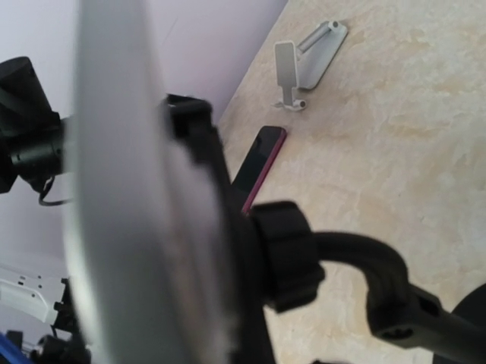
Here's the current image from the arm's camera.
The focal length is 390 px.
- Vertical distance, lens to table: 258 millimeters
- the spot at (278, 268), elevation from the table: 207 millimeters
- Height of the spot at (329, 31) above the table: 18 millimeters
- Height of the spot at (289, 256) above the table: 205 millimeters
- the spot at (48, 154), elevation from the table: 262 millimeters
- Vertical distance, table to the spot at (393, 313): 152 millimeters
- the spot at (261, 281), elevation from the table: 207 millimeters
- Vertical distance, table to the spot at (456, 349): 104 millimeters
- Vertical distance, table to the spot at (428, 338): 129 millimeters
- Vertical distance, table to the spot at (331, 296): 0 millimeters
